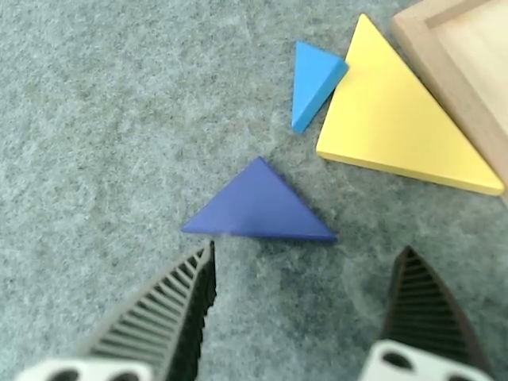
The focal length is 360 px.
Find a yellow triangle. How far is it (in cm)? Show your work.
Pixel: (385, 125)
Endpoints: (357, 164), (435, 101)
Size in pixels = √((435 − 357)² + (164 − 101)²) = 100 px
True size ≈ 3.8 cm
Depth = focal length × true size ÷ size in pixels = 360 × 3.8 ÷ 100 = 13.7 cm
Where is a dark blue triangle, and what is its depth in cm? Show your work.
Pixel: (256, 205)
Endpoints: (259, 237), (263, 159)
Size in pixels = √((263 − 259)² + (237 − 159)²) = 78 px
True size ≈ 3.3 cm
Depth = focal length × true size ÷ size in pixels = 360 × 3.3 ÷ 78 = 15.2 cm
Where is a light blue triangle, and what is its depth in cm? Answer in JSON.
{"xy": [320, 71], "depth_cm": 15.7}
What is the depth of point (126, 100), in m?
0.202
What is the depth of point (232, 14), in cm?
19.2
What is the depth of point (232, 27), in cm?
19.0
